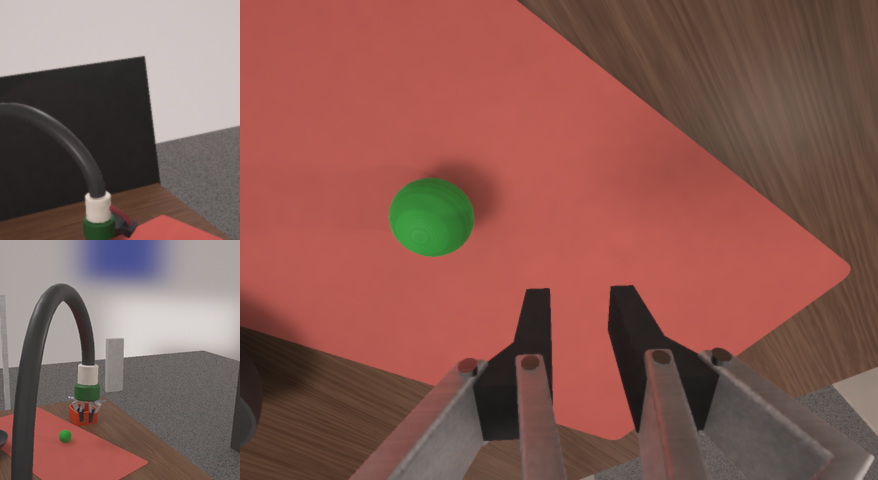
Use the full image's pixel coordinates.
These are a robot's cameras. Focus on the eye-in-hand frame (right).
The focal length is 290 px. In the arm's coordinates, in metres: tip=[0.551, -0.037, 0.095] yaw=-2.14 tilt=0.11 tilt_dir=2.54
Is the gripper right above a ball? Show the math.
Ball: pixel (431, 217)
Where the gripper would land: (566, 210)
Offset right in the picture: about -0.067 m
Offset up in the picture: about 0.016 m (measured parallel to the ground, though from here the point appears below the landing spot)
Picture right, in the arm's axes = (cos(yaw), sin(yaw)) = (cos(-2.14), sin(-2.14)) = (-0.539, -0.842)
Picture up, in the arm's axes = (-sin(yaw), cos(yaw)) = (0.842, -0.539)
Move = offset right * picture right + offset up * picture up = -0.067 * (-0.539, -0.842) + 0.016 * (0.842, -0.539) = (0.050, 0.048) m
Target = tip + move = (0.551, -0.037) + (0.050, 0.048) = (0.601, 0.011) m
Length of the move = sqrt(0.050^2 + 0.048^2) = 0.069 m
Lined up (within 0.02 m)? 0.069 >= 0.02, so no
